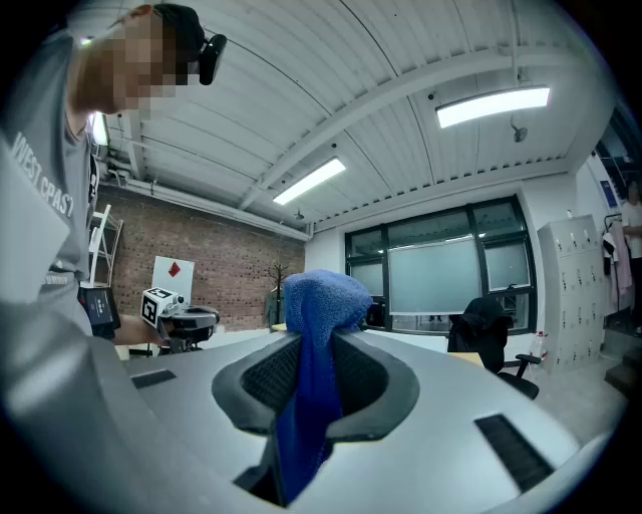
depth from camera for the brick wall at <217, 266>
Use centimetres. 251.8 centimetres
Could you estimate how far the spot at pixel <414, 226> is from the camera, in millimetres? 2735 millimetres
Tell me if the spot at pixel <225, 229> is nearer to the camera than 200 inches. Yes
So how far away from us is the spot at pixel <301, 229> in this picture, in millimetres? 4142 millimetres
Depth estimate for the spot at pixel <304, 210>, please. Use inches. 128.3 inches
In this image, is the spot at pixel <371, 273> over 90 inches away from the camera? Yes
